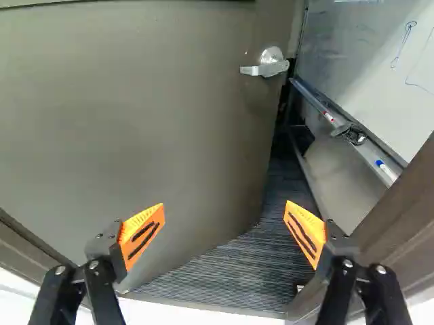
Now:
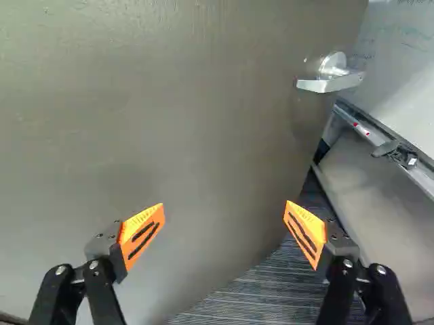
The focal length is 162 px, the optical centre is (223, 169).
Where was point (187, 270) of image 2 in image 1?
[171, 225]
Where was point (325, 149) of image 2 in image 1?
[311, 140]
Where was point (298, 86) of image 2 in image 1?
[241, 71]
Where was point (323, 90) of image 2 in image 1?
[255, 73]
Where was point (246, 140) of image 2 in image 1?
[208, 112]
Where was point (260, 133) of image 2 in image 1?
[219, 107]
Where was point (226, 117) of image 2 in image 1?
[189, 92]
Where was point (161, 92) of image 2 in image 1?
[141, 72]
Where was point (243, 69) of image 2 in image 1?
[197, 58]
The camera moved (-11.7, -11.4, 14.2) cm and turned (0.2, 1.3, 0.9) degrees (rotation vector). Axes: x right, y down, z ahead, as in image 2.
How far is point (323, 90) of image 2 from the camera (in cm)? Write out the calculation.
In image 1: (255, 73)
Lens distortion: small
With the camera's turn undone = (255, 73) rotated by (-0.2, -1.3, -0.9) degrees = (250, 74)
Shift in x = 250 − 323 = -73 px
Pixels from centre = 250 − 223 = 27 px
Depth = (focal length × move right − pixels from centre × move ahead) ÷ shift = (162 × (-11.7) − 27 × 14.2) ÷ (-73) = (-1895.4 − 383.4) ÷ (-73) = -2278.8 ÷ (-73) = 31.2 cm
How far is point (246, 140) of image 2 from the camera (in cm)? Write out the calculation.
In image 1: (208, 112)
Lens distortion: small
With the camera's turn undone = (208, 112) rotated by (-0.2, -1.3, -0.9) degrees = (203, 113)
Shift in x = 203 − 246 = -43 px
Pixels from centre = 203 − 223 = -20 px
Depth = (focal length × move right − pixels from centre × move ahead) ÷ shift = (162 × (-11.7) − (-20) × 14.2) ÷ (-43) = (-1895.4 − (-284)) ÷ (-43) = -1611.4 ÷ (-43) = 37.5 cm
